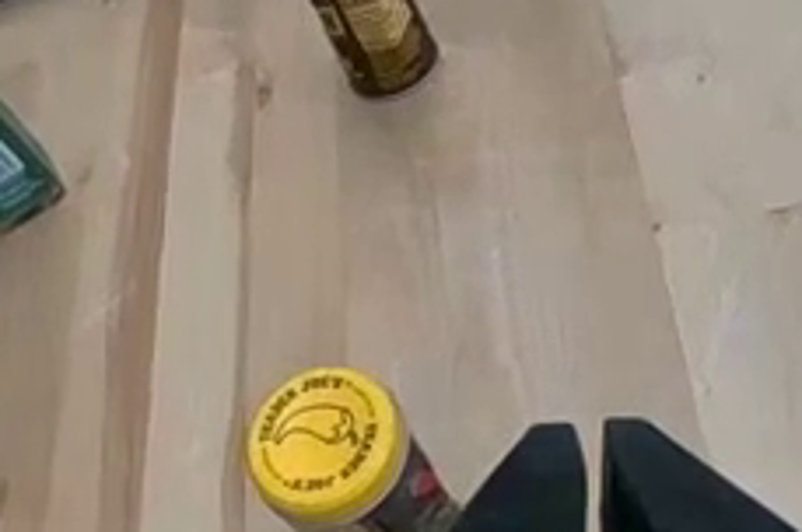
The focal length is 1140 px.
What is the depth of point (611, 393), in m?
0.446
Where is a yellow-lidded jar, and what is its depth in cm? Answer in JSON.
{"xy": [334, 456], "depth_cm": 34.1}
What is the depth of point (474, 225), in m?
0.513
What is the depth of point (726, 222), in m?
0.476
